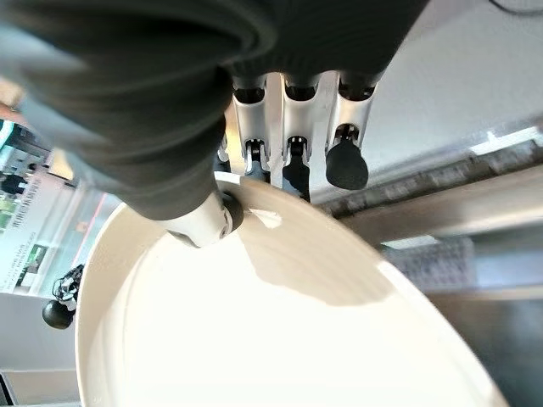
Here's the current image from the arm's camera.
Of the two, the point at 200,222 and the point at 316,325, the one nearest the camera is the point at 200,222.
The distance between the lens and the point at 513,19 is 20.8 centimetres.
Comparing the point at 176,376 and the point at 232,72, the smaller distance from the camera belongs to the point at 232,72.
